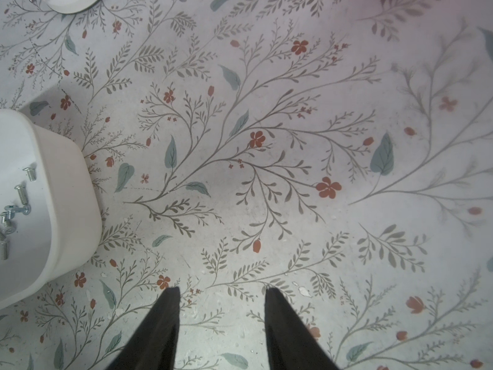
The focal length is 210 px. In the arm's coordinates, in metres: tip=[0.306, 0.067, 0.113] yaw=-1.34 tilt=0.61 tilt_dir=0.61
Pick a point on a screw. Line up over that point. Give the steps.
Screw: pixel (28, 169)
Where the gripper would land: (249, 251)
Gap right in the picture ≈ -0.269 m
Gap up in the picture ≈ 0.078 m
Picture right, in the arm's axes = (cos(yaw), sin(yaw)) = (cos(-1.34), sin(-1.34)) = (0.229, -0.973)
Picture up, in the arm's axes = (-sin(yaw), cos(yaw)) = (0.973, 0.229)
Move = gap right × picture right + gap up × picture up = -0.269 × (0.229, -0.973) + 0.078 × (0.973, 0.229) = (0.014, 0.280) m
New position = tip + move = (0.306, 0.067) + (0.014, 0.280) = (0.320, 0.347) m
Length of the move = √(0.014² + 0.280²) = 0.280 m
Lined up already (within 0.02 m)? 0.280 ≥ 0.02, so no
